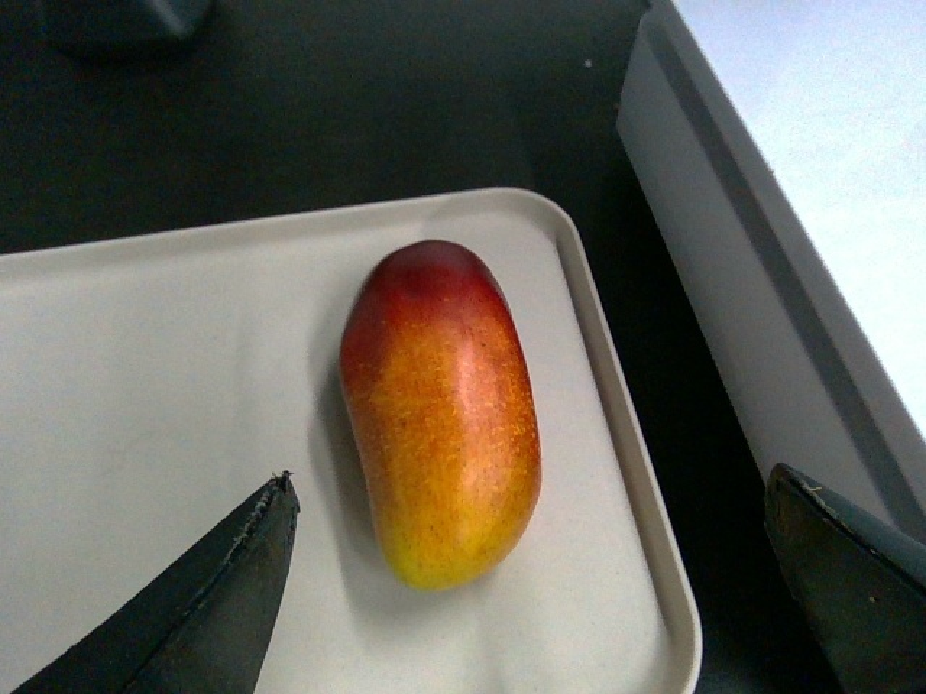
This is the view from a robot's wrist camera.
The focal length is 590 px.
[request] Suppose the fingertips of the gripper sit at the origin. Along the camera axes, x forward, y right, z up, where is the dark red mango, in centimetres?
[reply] (6.5, -1.9, 0.8)
